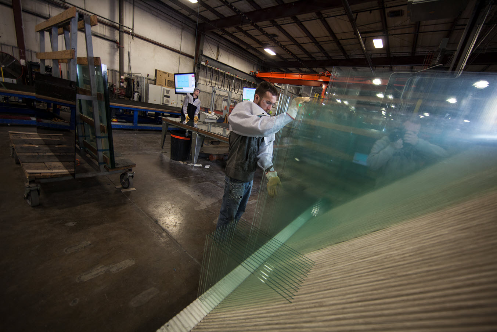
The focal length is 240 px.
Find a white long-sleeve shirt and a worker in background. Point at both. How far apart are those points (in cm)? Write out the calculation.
White long-sleeve shirt: at (259, 127), depth ≈ 206.7 cm
Worker in background: at (252, 148), depth ≈ 232.7 cm
Difference in the image plane ≈ 16.9 cm
Depth difference = 232.7 - 206.7 = 26.0 cm
Straight-line distance = √(difference in the image plane² + depth difference²) = √(16.9² + 26.0²) = 31.0 cm
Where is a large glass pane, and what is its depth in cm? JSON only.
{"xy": [101, 112], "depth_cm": 322.8}
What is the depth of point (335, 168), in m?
1.998
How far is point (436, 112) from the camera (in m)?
1.420
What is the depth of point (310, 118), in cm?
206.9
